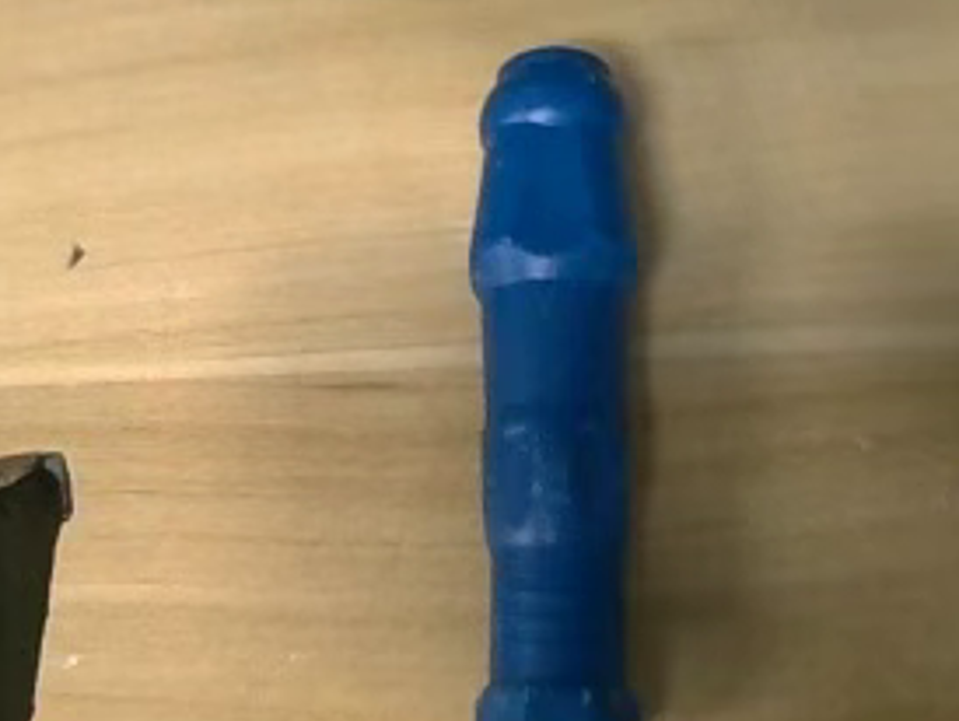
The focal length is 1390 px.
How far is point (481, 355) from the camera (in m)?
0.180
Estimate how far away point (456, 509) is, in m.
0.174
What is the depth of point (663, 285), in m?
0.179
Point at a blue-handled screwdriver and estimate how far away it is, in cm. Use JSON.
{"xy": [558, 260], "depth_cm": 16.3}
